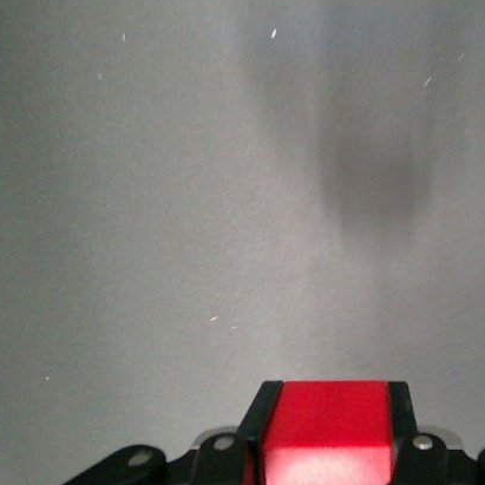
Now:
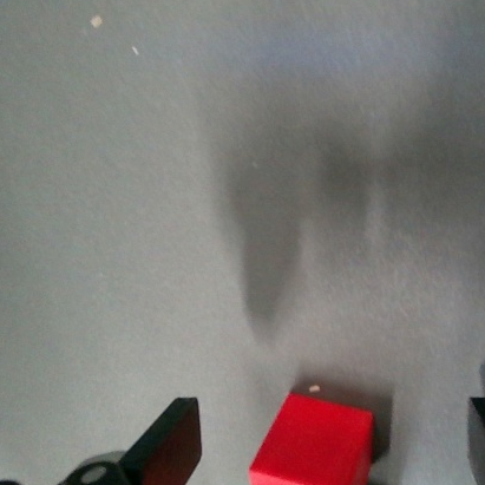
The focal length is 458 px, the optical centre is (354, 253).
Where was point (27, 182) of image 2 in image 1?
[150, 401]
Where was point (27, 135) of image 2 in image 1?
[156, 377]
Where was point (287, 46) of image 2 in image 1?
[309, 322]
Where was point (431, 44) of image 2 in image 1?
[372, 315]
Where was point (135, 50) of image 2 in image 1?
[231, 331]
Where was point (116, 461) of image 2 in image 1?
on the gripper
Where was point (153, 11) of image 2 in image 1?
[243, 316]
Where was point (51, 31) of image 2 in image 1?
[182, 329]
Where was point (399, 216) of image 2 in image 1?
[367, 379]
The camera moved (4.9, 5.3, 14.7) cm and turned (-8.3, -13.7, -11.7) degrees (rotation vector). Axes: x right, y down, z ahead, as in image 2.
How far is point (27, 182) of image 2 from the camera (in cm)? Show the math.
Match in image 1: (150, 401)
Lens distortion: small
With the camera's turn undone = (150, 401) rotated by (8.3, 13.7, 11.7) degrees = (258, 294)
Disparity in x = 258 - 27 = 231 px
Pixels from centre = 258 - 354 = -96 px
Depth = (focal length * move right - pixels from centre * move ahead) / disparity = (458 * 4.9 - (-96) * 14.7) / 231 = (2244.2 - (-1411.2)) / 231 = 3655.4 / 231 = 15.8 cm
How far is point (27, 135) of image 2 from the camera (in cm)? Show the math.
Match in image 1: (156, 377)
Lens distortion: small
With the camera's turn undone = (156, 377) rotated by (8.3, 13.7, 11.7) degrees = (266, 274)
Disparity in x = 266 - 27 = 239 px
Pixels from centre = 266 - 354 = -88 px
Depth = (focal length * move right - pixels from centre * move ahead) / disparity = (458 * 4.9 - (-88) * 14.7) / 239 = (2244.2 - (-1293.6)) / 239 = 3537.8 / 239 = 14.8 cm
